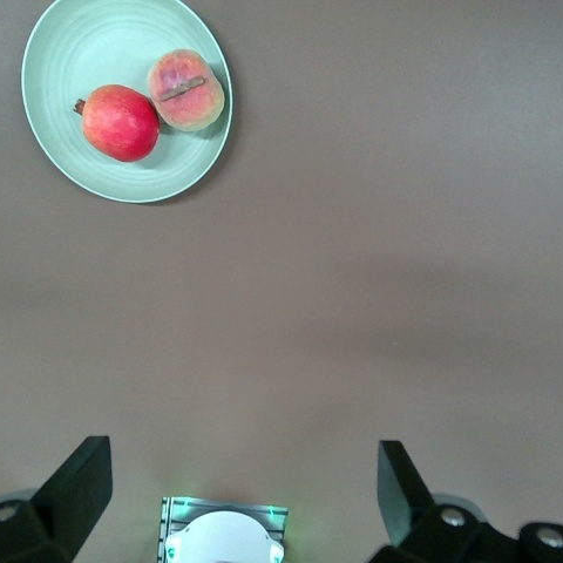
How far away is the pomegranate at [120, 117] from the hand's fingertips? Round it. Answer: About 39 centimetres
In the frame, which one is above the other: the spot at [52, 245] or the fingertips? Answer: The spot at [52, 245]
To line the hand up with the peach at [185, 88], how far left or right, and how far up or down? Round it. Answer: Left 8 centimetres and up 22 centimetres
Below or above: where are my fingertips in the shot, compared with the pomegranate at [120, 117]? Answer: Below
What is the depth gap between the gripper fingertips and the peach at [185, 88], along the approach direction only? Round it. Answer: About 31 centimetres
